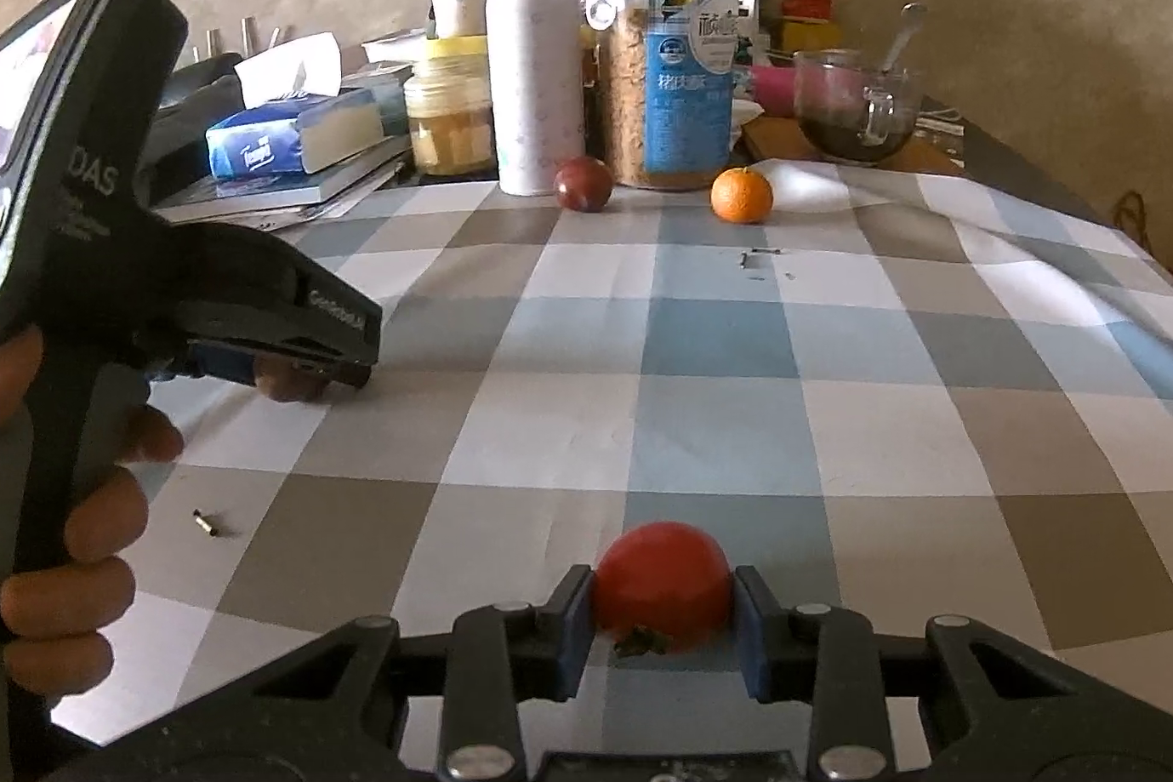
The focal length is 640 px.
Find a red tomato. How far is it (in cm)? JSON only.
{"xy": [661, 581], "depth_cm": 12.9}
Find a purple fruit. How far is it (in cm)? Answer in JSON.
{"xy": [284, 385], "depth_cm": 22.4}
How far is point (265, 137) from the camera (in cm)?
42.6
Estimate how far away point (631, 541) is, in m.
0.136
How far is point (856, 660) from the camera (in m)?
0.076
